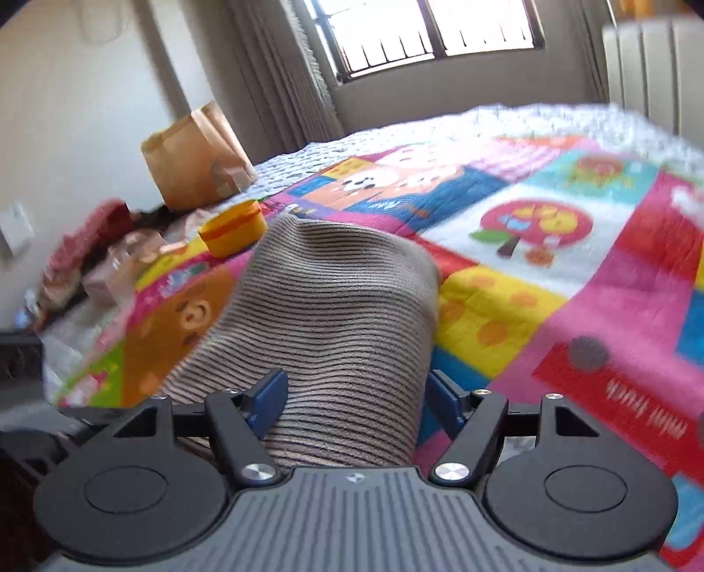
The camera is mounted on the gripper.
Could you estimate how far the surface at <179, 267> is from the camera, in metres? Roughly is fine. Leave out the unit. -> 0.59
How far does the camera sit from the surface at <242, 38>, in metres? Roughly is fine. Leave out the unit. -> 1.69
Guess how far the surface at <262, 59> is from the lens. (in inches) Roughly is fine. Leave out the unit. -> 70
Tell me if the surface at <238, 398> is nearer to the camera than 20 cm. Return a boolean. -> True
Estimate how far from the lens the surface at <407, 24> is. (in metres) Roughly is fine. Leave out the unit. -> 1.55
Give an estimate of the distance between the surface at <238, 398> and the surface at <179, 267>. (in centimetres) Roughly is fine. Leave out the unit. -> 59
